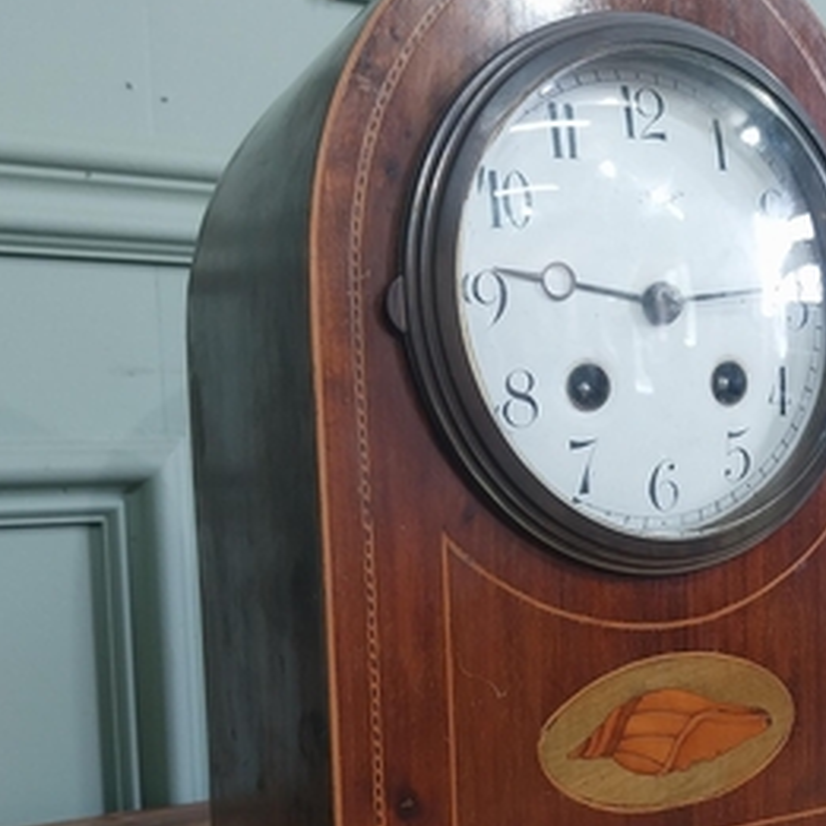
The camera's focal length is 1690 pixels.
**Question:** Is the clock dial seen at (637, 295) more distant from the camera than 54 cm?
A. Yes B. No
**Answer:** B.

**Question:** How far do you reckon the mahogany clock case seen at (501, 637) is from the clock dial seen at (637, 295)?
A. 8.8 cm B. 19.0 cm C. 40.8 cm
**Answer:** A.

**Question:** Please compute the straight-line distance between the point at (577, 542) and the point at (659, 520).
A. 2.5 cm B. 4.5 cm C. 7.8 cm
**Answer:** A.

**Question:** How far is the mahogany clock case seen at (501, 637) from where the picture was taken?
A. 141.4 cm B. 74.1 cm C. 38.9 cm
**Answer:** C.

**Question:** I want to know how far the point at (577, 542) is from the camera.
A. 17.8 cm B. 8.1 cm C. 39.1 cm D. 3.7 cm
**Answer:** C.

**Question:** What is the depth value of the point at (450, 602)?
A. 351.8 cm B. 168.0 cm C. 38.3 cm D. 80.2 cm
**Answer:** C.

